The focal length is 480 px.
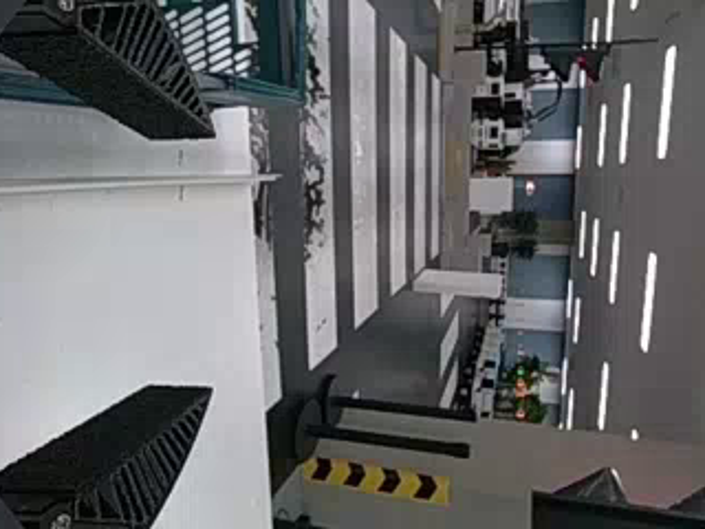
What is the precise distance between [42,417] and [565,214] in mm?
13316

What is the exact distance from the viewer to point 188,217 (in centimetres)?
53.3

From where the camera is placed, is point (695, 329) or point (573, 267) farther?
point (573, 267)

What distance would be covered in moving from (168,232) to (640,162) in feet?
24.637

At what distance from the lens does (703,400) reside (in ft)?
12.814

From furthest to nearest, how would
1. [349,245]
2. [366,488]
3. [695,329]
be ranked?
[695,329], [349,245], [366,488]

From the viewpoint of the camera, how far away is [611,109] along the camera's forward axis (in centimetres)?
865.2

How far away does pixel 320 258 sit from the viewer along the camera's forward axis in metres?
2.736

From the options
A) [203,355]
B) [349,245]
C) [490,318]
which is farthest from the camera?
[490,318]

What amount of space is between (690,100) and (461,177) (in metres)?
3.290

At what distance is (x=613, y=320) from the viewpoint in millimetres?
7714

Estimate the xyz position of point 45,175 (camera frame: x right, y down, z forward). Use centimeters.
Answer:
(-24.0, -7.0, 38.8)

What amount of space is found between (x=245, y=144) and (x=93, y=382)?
1.110 feet

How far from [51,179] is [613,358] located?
859.7 cm

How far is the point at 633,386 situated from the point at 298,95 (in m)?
7.219

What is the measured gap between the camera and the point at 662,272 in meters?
5.297

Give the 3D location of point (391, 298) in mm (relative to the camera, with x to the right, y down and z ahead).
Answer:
(347, 301, 4222)

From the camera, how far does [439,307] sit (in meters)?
6.755

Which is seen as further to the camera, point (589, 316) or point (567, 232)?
point (567, 232)

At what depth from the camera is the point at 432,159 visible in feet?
18.955

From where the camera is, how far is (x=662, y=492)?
2.265 meters

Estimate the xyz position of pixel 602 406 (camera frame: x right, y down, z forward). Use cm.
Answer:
(433.8, 246.9, 798.8)
